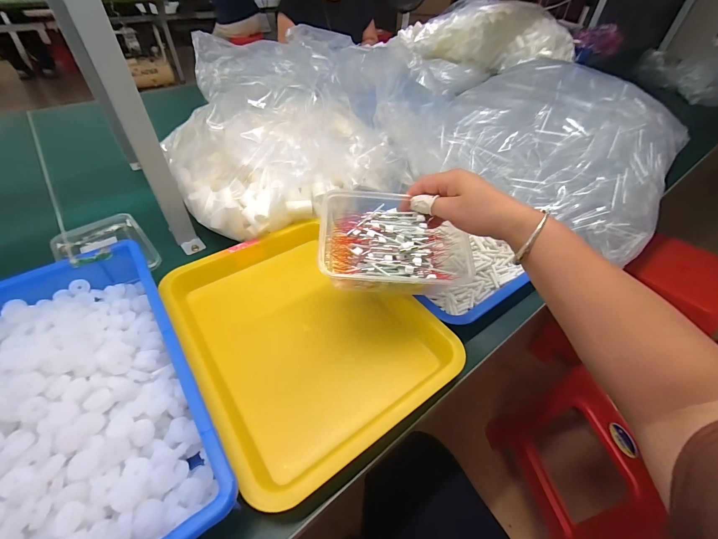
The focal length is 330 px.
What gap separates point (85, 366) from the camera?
12.34 inches

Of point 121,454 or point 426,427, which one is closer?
point 121,454

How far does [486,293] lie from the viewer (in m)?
0.46

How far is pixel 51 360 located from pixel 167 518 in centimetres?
18.4

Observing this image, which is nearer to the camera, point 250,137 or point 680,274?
point 250,137

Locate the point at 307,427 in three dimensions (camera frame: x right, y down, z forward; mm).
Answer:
(-56, 171, 356)

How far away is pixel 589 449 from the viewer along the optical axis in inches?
32.13

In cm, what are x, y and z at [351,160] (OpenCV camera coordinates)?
(-1.2, -17.2, 52.0)

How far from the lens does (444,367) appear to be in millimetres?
369

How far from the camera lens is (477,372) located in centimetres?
137.3

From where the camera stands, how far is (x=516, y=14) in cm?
97.0

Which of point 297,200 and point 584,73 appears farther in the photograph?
point 584,73

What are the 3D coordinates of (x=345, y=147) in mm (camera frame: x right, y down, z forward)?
(-21, -191, 515)

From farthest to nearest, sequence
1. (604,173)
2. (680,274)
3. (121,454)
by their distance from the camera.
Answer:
1. (680,274)
2. (604,173)
3. (121,454)

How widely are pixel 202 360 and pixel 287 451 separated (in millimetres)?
130

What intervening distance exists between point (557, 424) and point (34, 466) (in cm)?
103.3

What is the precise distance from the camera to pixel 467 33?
3.428 feet

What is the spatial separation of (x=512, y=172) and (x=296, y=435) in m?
0.47

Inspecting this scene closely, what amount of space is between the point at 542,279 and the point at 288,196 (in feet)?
1.24

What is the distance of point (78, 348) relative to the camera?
322mm

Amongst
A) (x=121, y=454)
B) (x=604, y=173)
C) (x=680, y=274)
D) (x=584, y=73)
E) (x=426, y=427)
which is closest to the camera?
(x=121, y=454)

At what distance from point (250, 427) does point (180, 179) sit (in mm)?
353

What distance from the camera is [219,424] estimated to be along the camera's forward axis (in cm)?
30.4
